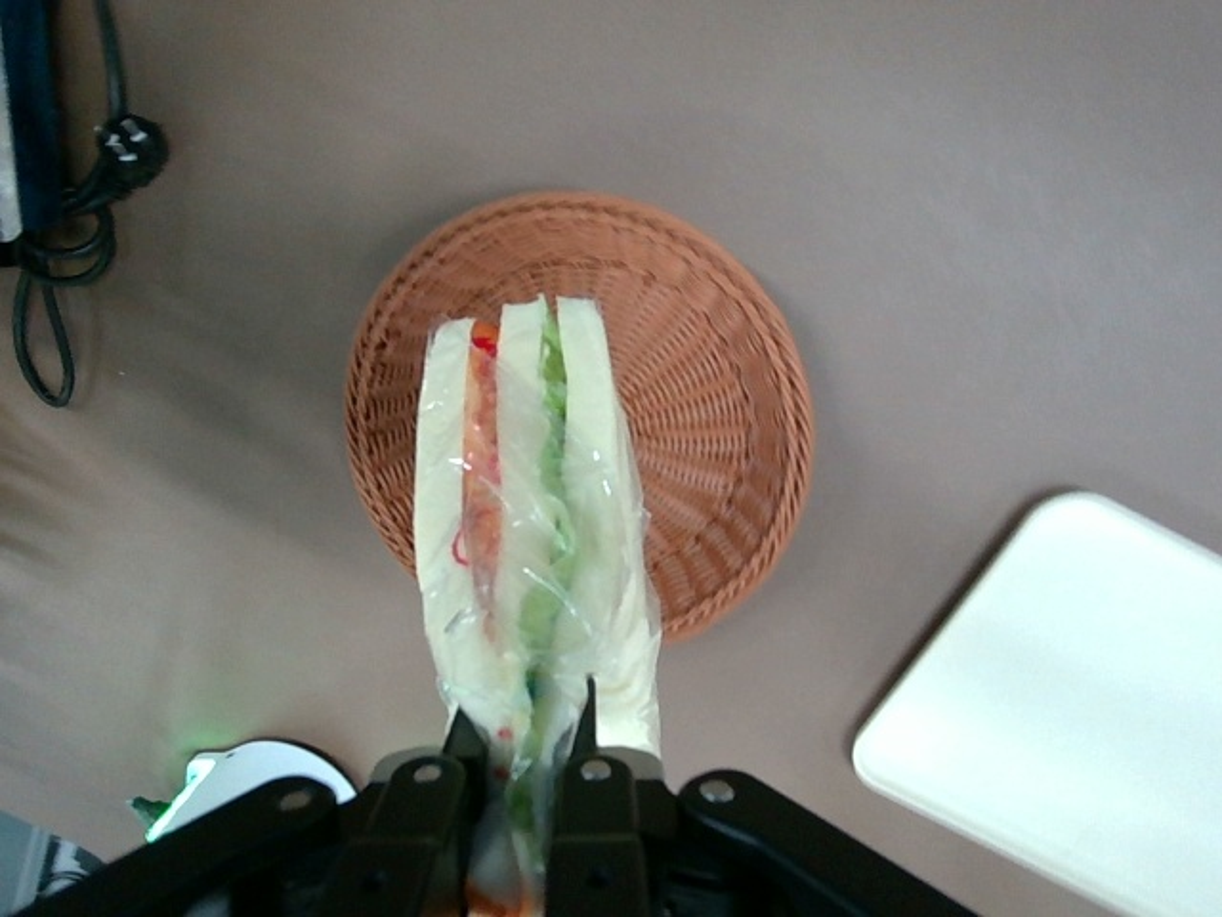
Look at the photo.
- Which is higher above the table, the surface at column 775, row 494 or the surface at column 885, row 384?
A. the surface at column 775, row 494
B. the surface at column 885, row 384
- A
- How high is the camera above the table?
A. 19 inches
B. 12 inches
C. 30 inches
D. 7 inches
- A
